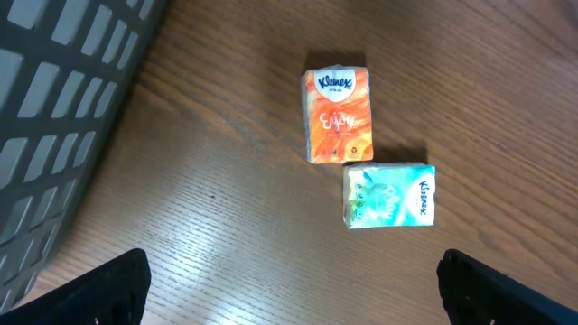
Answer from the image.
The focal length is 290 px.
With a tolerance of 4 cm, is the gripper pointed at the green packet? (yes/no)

No

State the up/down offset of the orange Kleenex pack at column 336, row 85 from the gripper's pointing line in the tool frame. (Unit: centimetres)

2.6 up

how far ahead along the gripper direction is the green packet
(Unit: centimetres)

13.3

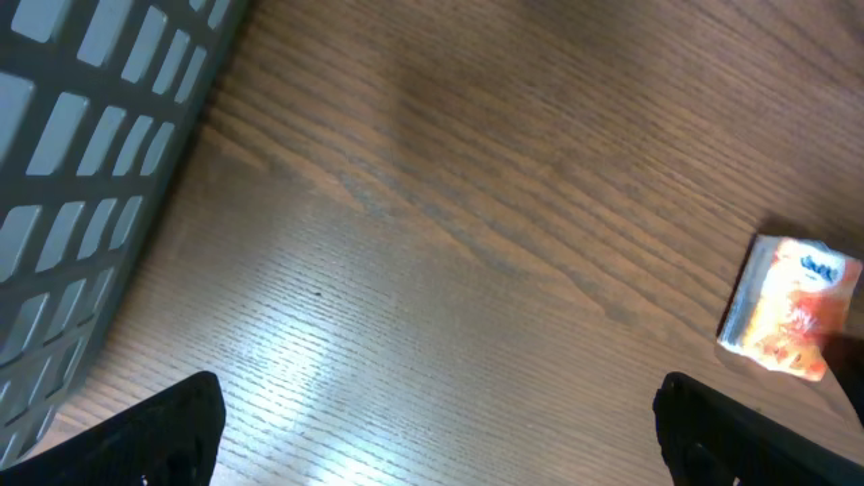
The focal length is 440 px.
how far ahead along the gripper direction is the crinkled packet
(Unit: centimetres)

14.9

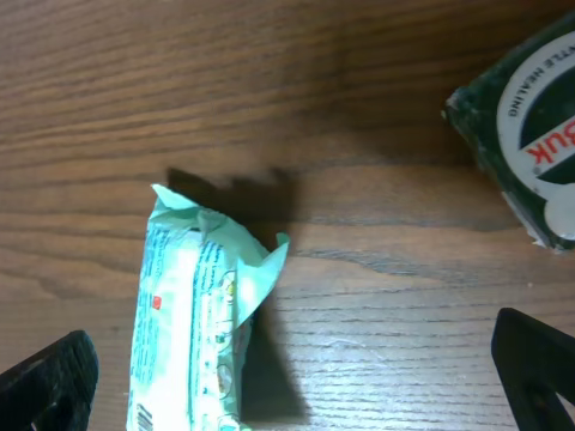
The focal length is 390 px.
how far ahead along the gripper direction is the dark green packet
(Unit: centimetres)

5.0

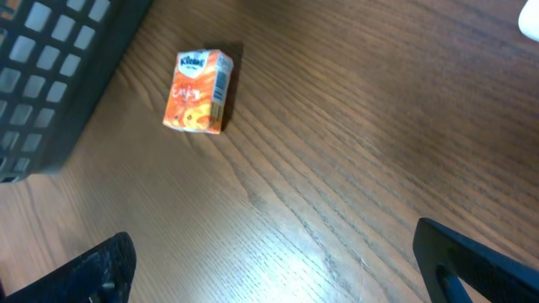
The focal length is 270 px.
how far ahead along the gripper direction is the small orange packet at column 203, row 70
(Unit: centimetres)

18.5

